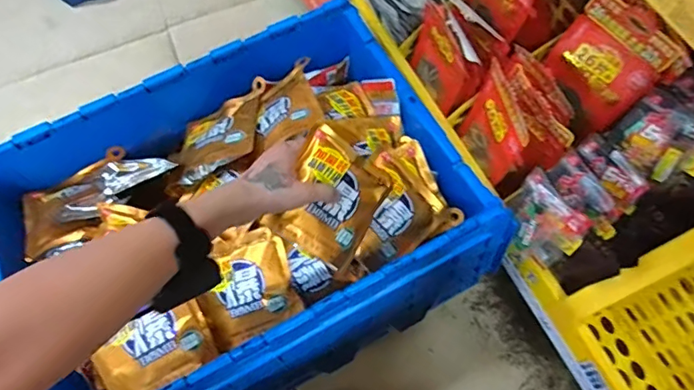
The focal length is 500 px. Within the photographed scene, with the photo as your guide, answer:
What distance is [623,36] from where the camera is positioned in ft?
1.98

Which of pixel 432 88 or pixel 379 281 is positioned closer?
pixel 379 281

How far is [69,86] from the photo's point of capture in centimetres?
119.4

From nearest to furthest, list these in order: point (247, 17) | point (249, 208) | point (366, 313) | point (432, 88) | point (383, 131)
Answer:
point (249, 208) < point (366, 313) < point (383, 131) < point (432, 88) < point (247, 17)

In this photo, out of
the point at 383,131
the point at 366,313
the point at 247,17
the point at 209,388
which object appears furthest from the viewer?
the point at 247,17

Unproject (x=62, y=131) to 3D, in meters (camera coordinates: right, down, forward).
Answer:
(-0.382, -0.086, 0.678)

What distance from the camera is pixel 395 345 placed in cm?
87.6

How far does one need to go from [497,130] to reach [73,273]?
0.53 metres

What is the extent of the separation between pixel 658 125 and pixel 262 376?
548 millimetres

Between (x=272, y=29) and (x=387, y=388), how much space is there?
61.5 cm

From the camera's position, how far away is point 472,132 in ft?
2.43

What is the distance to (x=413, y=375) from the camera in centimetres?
86.3

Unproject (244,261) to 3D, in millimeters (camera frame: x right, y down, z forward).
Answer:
(-130, 85, 634)

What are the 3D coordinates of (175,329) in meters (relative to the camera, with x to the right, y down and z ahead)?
(-0.204, 0.159, 0.595)

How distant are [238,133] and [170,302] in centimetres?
29.4

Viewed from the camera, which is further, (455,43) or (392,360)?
(392,360)

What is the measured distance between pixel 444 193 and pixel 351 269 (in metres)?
0.17

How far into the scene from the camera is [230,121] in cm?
71.2

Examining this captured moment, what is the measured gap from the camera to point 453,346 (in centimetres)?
88.9

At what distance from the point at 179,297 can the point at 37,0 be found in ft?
3.94

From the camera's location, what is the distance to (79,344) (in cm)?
34.7

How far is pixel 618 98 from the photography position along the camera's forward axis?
63.0 centimetres
